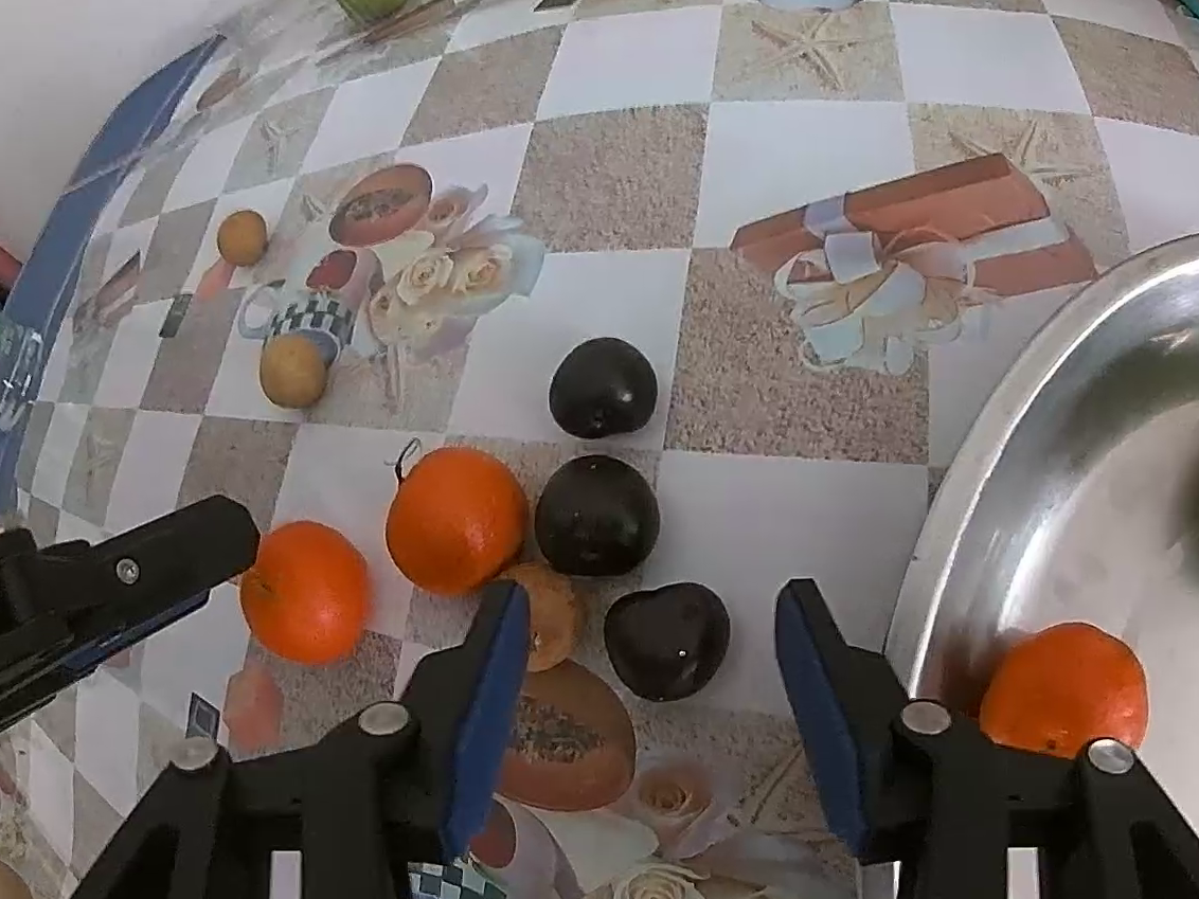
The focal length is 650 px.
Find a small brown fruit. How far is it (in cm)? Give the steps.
Pixel: (554, 612)
Edge pixels: (531, 561), (561, 663)
Size in pixels = √((561 − 531)² + (663 − 561)²) = 106 px
Physical size ≈ 2.4 cm
Depth = focal length × physical size / size in pixels = 650 × 2.4 / 106 = 14.7 cm
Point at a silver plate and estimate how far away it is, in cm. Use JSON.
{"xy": [1180, 294], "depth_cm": 11.1}
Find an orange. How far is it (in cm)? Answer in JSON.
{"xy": [1061, 702], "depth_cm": 9.4}
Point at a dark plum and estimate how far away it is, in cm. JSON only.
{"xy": [664, 639], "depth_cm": 12.8}
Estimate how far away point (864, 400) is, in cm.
15.3
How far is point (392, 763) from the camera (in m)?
0.069
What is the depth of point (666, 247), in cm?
18.4
